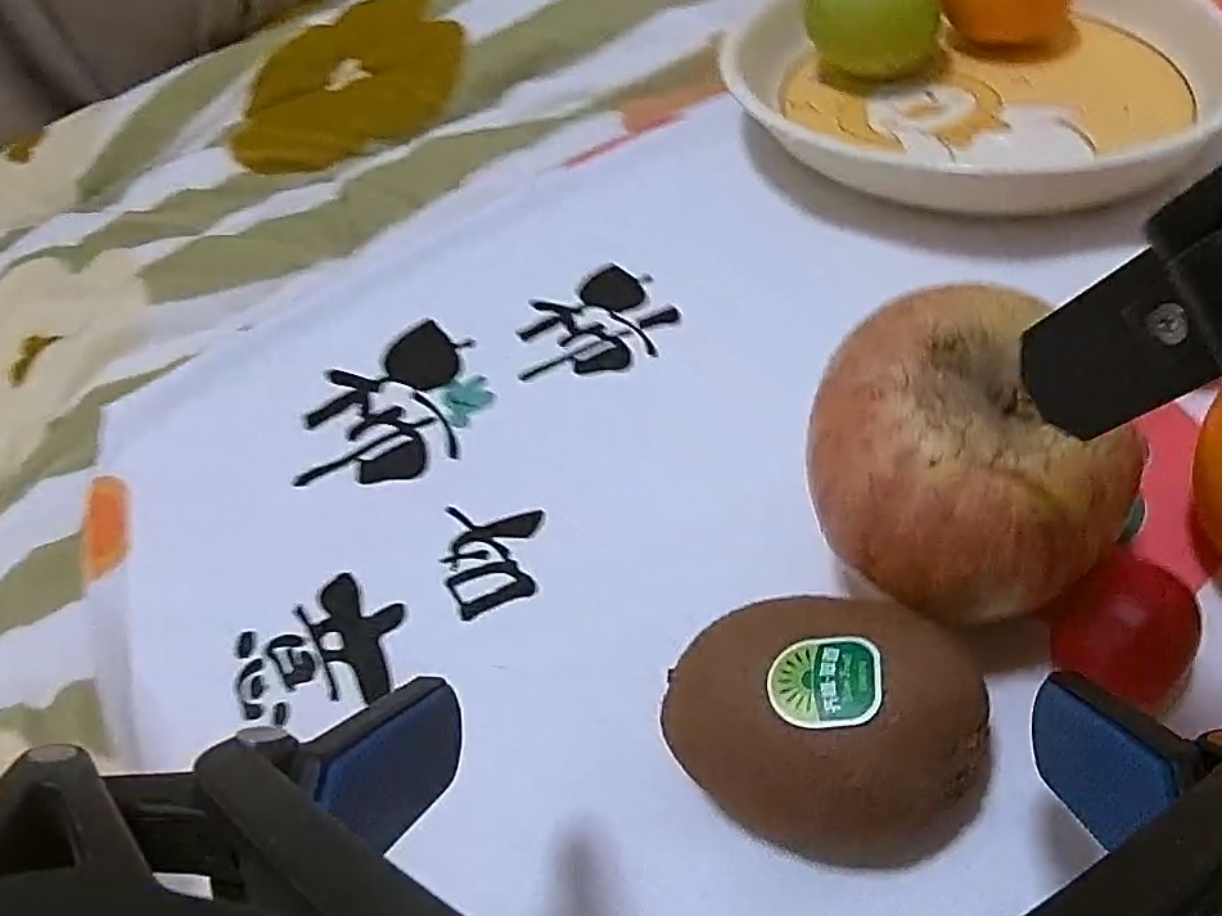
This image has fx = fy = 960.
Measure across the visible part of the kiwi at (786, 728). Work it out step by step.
Physical size ≈ 6.4 cm
Opposite edges: (660, 723), (990, 737)
Apparent size = sqrt((990 - 660)^2 + (737 - 723)^2) = 330 px
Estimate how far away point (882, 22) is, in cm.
33.1
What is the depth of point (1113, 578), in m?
0.188
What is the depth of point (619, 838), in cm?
19.5
